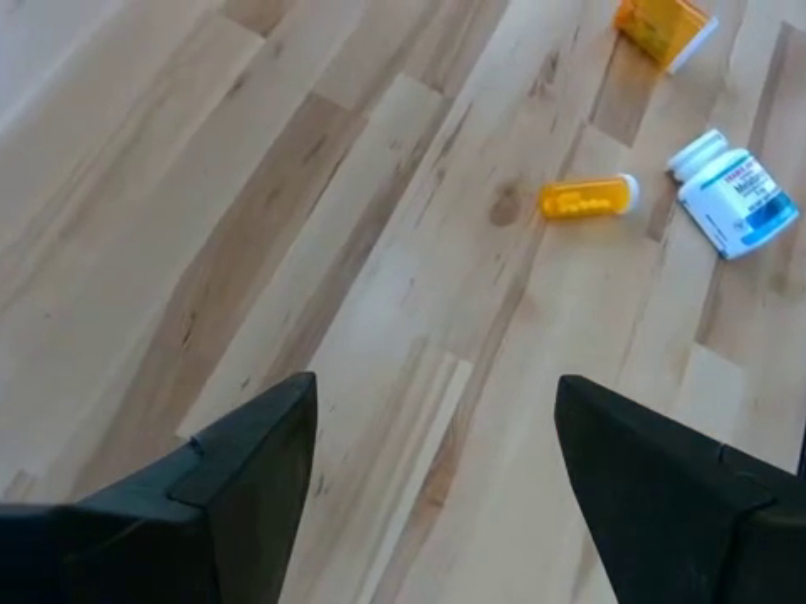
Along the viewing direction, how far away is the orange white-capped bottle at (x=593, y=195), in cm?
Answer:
Approximately 36.6 cm.
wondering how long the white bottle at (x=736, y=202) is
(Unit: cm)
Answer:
About 8.3 cm.
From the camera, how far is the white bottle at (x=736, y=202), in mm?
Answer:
362 mm or so.
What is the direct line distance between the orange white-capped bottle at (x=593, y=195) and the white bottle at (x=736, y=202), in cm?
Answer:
It's about 9.6 cm.
